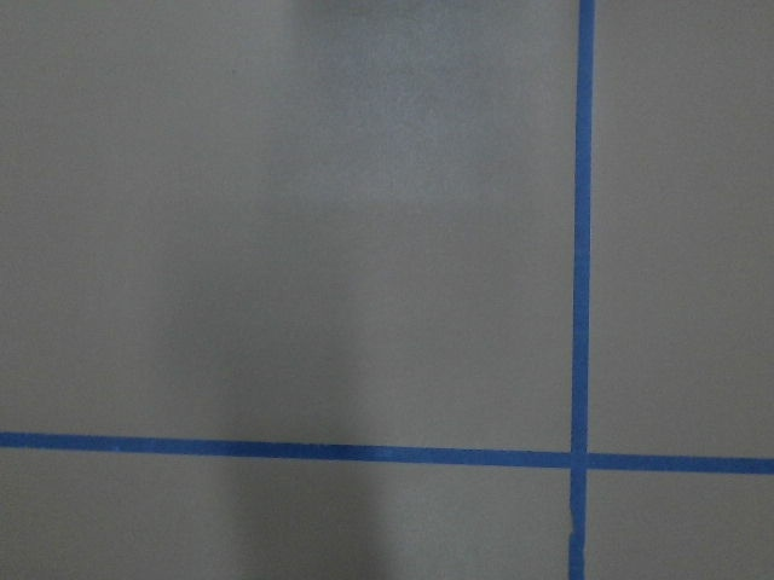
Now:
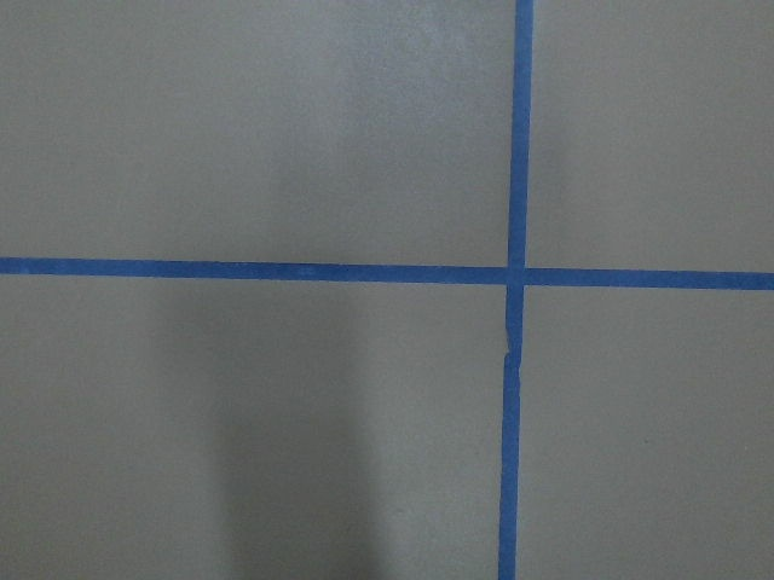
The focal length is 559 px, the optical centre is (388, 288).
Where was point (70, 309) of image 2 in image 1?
[157, 485]
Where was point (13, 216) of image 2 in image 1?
[106, 396]
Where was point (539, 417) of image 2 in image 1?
out of view
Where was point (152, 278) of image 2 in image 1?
[236, 456]
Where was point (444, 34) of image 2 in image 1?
[510, 237]
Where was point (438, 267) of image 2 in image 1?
[504, 450]
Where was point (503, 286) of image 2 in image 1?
[565, 469]
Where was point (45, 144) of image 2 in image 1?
[139, 329]
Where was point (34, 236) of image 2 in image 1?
[125, 414]
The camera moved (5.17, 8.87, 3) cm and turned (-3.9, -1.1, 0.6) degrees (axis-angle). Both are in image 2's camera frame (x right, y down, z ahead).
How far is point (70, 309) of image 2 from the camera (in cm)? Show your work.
Same point in image 1: (157, 485)
Lens distortion: small
Without the rotation = (157, 485) rotated by (3.9, 1.1, -0.6) degrees = (176, 444)
Parallax in y = 444 - 309 = 135 px
Pixels from centre = 444 - 288 = 156 px
Depth = (focal length * move down - pixels from centre * move ahead) / parallax = (559 * 8.87 - 156 * 3) / 135 = (4958.33 - 468) / 135 = 4490.33 / 135 = 33.3 cm
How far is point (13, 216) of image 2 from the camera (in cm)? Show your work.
Same point in image 1: (106, 396)
Lens distortion: small
Without the rotation = (106, 396) rotated by (3.9, 1.1, -0.6) degrees = (123, 359)
Parallax in y = 359 - 216 = 143 px
Pixels from centre = 359 - 288 = 71 px
Depth = (focal length * move down - pixels from centre * move ahead) / parallax = (559 * 8.87 - 71 * 3) / 143 = (4958.33 - 213) / 143 = 4745.33 / 143 = 33.2 cm
